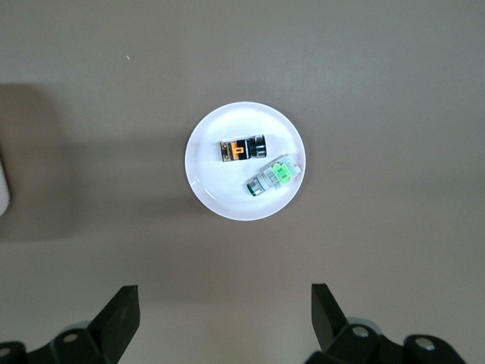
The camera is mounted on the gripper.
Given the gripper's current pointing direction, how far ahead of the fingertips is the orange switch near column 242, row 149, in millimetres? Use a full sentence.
Counting only the direction the gripper points, the orange switch near column 242, row 149 is ahead of the jaw tips by 273 millimeters.
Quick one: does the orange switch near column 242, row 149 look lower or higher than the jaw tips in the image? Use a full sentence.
In the image, the orange switch near column 242, row 149 appears higher than the jaw tips.
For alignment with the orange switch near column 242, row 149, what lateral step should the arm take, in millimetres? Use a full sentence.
Taken left-right from the claw, the orange switch near column 242, row 149 is located 11 millimeters to the right.
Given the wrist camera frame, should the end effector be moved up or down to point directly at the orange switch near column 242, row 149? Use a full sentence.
To face the orange switch near column 242, row 149 head-on, the arm should shift in its camera frame up.
